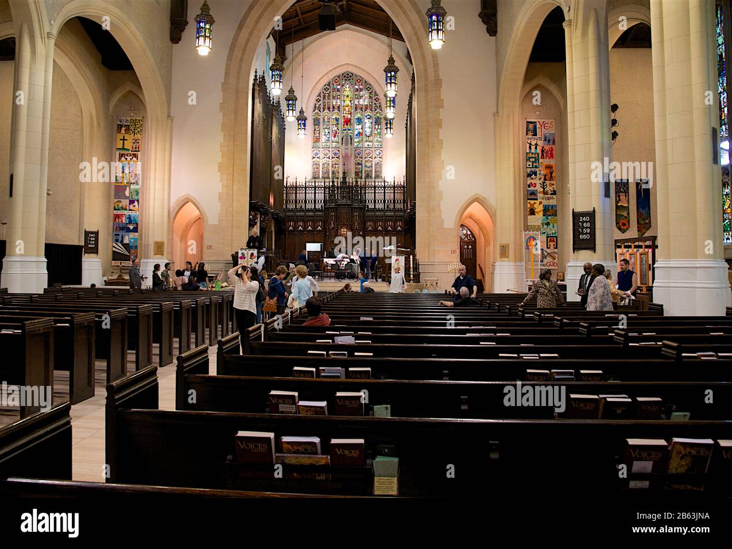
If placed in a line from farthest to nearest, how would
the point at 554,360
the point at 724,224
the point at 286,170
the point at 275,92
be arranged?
the point at 286,170
the point at 275,92
the point at 724,224
the point at 554,360

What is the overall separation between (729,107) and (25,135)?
48.1 feet

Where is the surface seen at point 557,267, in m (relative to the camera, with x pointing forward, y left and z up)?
(15.46, -6.46, 0.24)

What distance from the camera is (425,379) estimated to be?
2.81m

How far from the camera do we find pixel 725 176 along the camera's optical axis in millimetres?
9959

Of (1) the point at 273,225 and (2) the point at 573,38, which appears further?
(1) the point at 273,225

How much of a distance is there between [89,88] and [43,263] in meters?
8.21

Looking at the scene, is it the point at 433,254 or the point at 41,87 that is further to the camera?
the point at 433,254

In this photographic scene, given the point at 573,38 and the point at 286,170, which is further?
the point at 286,170

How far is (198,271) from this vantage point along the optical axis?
521 inches

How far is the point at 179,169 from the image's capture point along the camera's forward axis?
1542 centimetres

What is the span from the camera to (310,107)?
24.9 m

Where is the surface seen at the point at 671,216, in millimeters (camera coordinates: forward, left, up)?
(6097, -4066, 775)

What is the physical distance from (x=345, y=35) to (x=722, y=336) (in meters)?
23.7

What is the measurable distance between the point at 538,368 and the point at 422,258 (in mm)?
12749

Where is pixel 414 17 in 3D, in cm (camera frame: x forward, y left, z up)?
(1510, -159, 848)

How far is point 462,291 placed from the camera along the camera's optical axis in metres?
6.64

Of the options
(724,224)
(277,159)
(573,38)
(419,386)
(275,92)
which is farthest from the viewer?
(277,159)

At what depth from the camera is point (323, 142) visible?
2507 centimetres

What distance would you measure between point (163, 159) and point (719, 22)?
15499 millimetres

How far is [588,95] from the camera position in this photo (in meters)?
8.43

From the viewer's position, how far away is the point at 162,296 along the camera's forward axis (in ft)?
25.5

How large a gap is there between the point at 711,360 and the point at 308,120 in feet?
80.2
